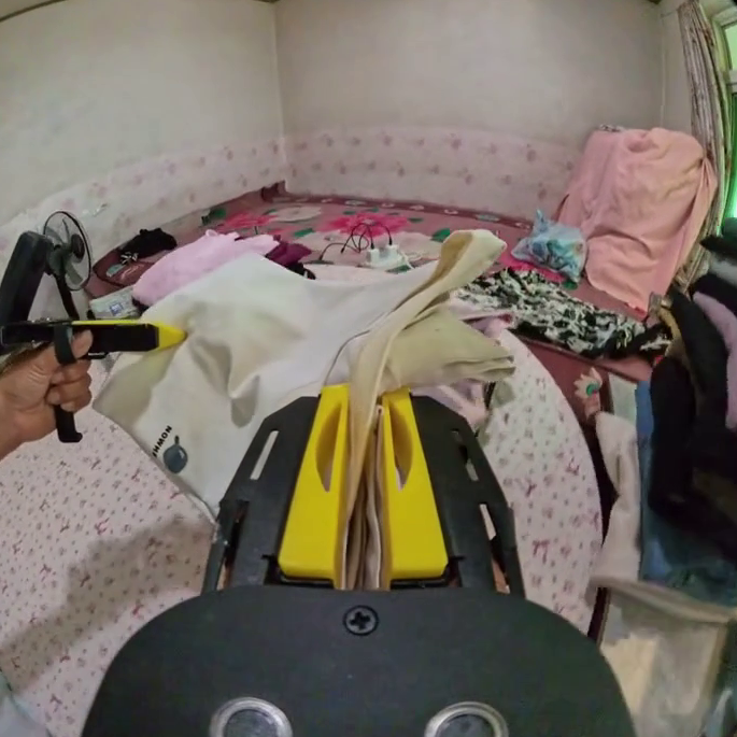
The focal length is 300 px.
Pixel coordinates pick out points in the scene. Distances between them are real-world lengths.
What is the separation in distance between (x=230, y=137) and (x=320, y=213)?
126.8 cm

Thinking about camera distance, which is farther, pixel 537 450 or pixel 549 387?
pixel 549 387

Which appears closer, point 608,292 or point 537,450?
point 537,450

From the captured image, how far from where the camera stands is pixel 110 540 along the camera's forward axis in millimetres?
344

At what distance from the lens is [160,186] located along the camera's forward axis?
72.04 inches

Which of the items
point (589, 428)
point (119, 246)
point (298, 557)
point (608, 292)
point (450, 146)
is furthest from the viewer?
point (450, 146)

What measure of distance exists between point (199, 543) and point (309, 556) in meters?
0.457

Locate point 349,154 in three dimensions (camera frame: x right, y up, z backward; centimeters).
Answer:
(-17.2, 215.1, -260.7)

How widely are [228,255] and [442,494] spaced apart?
2.784ft

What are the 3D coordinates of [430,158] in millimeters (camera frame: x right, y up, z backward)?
(579, 1906, -2350)

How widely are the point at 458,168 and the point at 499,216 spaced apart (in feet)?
1.848

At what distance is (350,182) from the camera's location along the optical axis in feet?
9.053

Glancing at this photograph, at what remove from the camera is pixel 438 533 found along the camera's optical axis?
0.064 metres

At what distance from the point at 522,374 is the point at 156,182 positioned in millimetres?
2769

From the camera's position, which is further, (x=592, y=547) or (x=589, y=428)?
(x=589, y=428)

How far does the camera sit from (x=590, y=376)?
2.657ft

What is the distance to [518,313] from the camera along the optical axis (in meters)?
0.981

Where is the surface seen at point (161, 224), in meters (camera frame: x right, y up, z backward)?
(-1.677, 1.216, -1.975)

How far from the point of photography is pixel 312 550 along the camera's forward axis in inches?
2.34

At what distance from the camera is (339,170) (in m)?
2.736

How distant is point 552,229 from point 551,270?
0.378 meters

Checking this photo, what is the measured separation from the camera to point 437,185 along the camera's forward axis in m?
2.456

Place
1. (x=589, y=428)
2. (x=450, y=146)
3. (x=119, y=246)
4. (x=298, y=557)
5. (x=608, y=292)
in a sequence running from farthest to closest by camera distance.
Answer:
(x=450, y=146)
(x=119, y=246)
(x=608, y=292)
(x=589, y=428)
(x=298, y=557)
